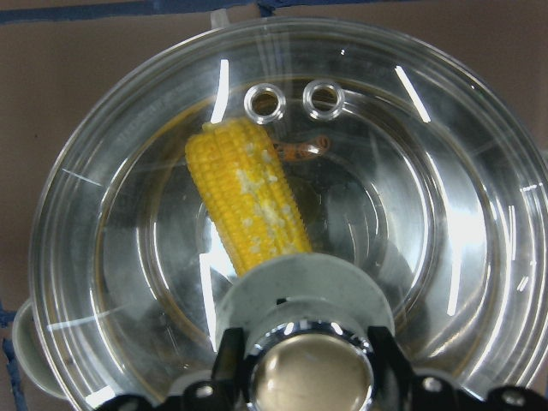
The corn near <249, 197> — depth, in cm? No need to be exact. 22 centimeters.
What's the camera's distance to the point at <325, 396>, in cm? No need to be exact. 13 centimeters.
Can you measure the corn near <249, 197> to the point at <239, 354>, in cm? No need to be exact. 10 centimeters.
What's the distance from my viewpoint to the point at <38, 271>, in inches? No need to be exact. 7 inches.
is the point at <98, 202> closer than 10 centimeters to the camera Nope.
